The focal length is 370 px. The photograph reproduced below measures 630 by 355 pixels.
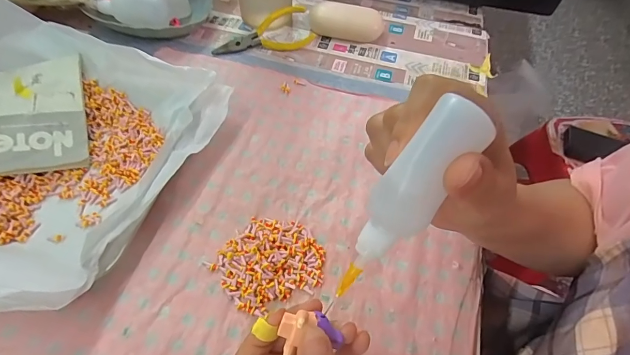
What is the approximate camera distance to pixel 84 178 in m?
0.351

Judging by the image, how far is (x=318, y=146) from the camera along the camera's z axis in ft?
1.262

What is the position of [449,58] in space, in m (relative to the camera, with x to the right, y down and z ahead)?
(0.173, -0.154, 0.479)

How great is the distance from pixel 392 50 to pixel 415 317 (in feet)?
1.098

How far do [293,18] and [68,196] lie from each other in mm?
352

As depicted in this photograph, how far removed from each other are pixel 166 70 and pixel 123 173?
11.6 cm

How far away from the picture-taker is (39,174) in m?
0.345

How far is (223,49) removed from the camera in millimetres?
461

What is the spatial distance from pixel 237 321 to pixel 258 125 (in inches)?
7.93

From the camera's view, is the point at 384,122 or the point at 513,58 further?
the point at 513,58

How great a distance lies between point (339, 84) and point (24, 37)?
0.360 meters

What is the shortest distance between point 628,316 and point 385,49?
0.379 m

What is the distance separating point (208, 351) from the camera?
272mm

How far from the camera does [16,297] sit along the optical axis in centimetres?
23.2

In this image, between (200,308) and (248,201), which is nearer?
(200,308)

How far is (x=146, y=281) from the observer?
0.986ft

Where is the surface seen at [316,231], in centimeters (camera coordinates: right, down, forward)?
(0.1, 4.8, 32.8)

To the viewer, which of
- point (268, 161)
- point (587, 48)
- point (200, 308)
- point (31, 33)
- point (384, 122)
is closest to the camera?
point (384, 122)

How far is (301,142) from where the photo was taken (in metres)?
0.387

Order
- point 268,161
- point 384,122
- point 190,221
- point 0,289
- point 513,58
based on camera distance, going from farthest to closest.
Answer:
1. point 513,58
2. point 268,161
3. point 190,221
4. point 0,289
5. point 384,122

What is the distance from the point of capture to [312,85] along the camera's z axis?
0.439m

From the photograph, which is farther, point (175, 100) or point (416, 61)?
point (416, 61)

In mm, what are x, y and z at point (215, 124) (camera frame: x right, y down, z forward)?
(-98, -51, 364)
